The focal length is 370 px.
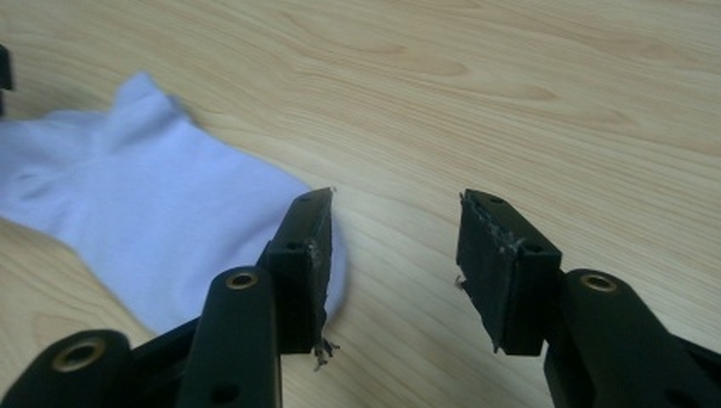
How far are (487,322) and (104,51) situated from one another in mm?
302

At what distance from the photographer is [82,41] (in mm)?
267

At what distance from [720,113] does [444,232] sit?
0.154m

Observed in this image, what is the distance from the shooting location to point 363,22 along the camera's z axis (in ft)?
0.812

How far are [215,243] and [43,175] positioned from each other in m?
0.108

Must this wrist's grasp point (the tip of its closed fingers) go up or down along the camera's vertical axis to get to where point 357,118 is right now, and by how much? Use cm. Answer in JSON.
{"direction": "up", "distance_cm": 5.3}

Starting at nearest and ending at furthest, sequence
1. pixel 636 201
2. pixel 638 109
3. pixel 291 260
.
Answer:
pixel 291 260 → pixel 636 201 → pixel 638 109

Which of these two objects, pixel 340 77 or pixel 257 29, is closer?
pixel 340 77

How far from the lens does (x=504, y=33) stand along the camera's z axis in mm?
229

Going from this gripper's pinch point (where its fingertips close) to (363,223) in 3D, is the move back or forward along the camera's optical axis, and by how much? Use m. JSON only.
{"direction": "forward", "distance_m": 0.054}

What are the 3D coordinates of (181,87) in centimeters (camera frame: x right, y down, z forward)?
(-11.1, -7.2, 22.9)

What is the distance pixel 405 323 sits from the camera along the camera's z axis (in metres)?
0.142

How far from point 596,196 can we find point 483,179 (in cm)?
4.9

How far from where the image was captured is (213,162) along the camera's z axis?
18.8 cm

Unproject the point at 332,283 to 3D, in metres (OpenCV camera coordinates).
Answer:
(-0.011, 0.033, 0.153)

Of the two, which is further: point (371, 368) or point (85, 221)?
point (85, 221)

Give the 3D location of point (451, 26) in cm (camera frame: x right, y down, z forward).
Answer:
(5.9, -11.4, 23.7)

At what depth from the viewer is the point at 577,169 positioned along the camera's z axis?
172mm

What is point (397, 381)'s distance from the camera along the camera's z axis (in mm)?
131

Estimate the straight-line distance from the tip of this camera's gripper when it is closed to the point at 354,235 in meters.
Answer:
0.053

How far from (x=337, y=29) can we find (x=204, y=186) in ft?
0.457

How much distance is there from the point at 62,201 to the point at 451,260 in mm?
192

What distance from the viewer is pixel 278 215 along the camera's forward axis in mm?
166

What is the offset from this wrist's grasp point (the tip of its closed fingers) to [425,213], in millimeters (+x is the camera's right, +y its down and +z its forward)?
(21, -2, 54)

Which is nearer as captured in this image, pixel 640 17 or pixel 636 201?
pixel 636 201

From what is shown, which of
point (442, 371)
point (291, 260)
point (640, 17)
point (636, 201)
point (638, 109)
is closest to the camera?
point (291, 260)

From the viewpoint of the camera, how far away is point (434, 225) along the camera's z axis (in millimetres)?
163
